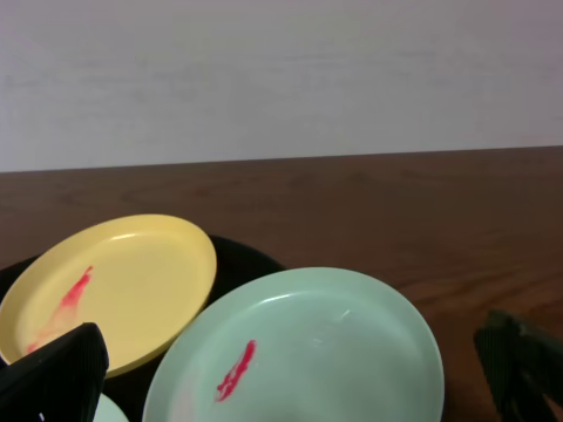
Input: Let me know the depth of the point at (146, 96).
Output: 55.8 centimetres
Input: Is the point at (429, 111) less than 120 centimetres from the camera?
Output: Yes
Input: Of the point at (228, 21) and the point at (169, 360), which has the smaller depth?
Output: The point at (169, 360)
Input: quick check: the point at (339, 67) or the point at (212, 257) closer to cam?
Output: The point at (212, 257)
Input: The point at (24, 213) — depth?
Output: 50.2 centimetres
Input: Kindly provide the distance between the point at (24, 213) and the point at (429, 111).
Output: 59.8 centimetres
